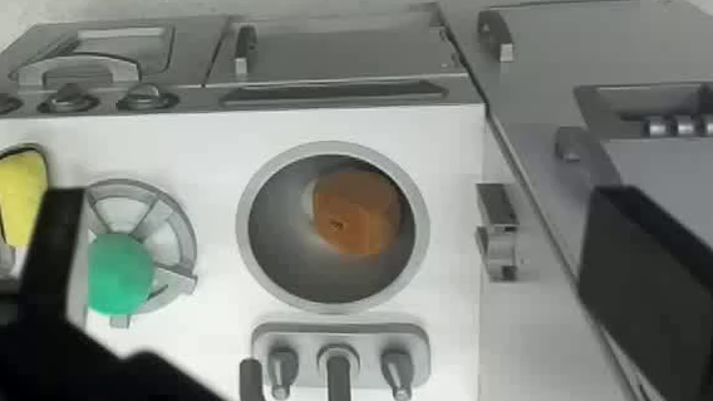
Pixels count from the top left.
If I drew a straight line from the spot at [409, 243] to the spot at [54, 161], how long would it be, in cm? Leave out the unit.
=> 31.7
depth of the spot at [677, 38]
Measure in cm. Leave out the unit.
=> 91.5
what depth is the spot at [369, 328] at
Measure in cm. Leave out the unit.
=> 83.0
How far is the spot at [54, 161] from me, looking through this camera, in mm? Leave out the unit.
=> 789
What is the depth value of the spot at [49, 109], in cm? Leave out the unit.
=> 80.3
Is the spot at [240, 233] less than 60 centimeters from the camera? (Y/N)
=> N.
